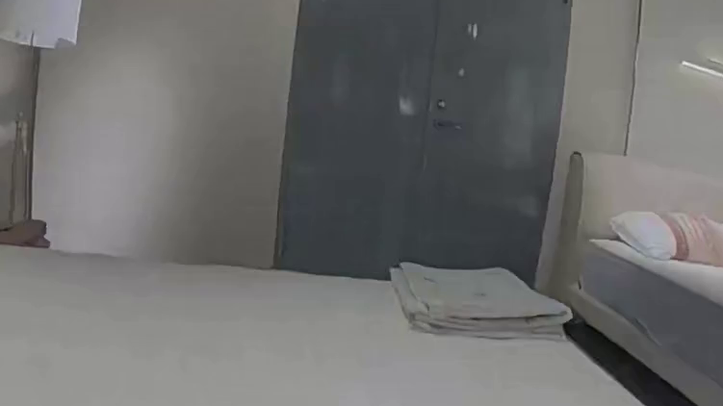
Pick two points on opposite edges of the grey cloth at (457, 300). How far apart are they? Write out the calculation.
Actual size: about 31.8 cm
Edge pixels: (397, 297), (564, 306)
Size in pixels = sqrt((564 - 397)^2 + (306 - 297)^2) = 167 px
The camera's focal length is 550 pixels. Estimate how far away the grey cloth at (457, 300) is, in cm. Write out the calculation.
Depth = focal length * actual size / size in pixels = 550 * 31.8 / 167 = 104.7 cm
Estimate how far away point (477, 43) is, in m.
2.617
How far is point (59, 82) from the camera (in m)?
2.525
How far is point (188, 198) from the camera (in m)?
2.720
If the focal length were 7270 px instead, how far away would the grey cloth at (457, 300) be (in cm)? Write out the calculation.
Depth = focal length * actual size / size in pixels = 7270 * 31.8 / 167 = 1384.3 cm
